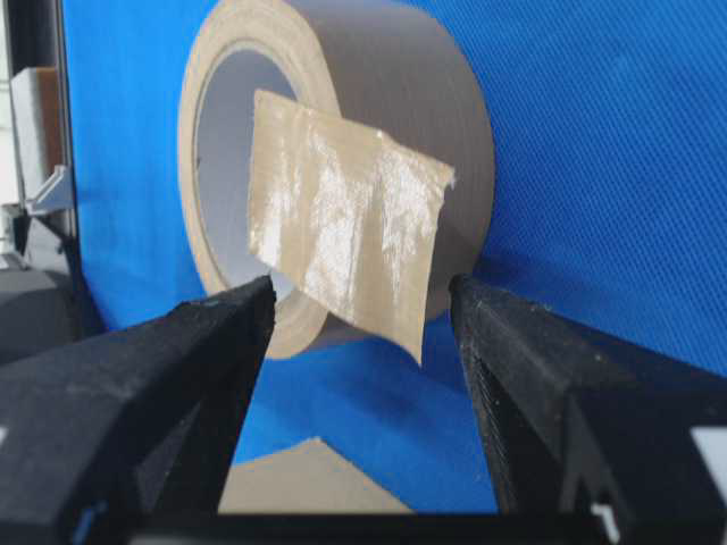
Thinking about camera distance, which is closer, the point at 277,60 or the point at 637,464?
the point at 637,464

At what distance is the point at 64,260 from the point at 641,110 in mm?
417

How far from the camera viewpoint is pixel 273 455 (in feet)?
0.835

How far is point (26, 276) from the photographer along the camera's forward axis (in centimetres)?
50.8

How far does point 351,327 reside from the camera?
183mm

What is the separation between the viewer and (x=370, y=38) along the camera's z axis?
16.4 cm

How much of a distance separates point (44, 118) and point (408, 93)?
15.01 inches

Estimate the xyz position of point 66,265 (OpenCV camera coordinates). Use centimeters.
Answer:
(-18.8, -0.1, 47.7)

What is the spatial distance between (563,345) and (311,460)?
6.77 inches

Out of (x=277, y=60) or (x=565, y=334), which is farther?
(x=277, y=60)

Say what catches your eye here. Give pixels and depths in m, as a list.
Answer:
- tape [347,234]: 0.156 m

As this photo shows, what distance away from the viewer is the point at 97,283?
1.501 feet

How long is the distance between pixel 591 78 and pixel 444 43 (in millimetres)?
41

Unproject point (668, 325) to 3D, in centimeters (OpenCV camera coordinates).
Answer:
(6.5, 1.2, 14.8)

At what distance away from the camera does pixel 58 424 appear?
67 mm

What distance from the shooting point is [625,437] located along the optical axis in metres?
0.068

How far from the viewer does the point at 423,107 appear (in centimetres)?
16.6

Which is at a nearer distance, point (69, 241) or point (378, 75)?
point (378, 75)
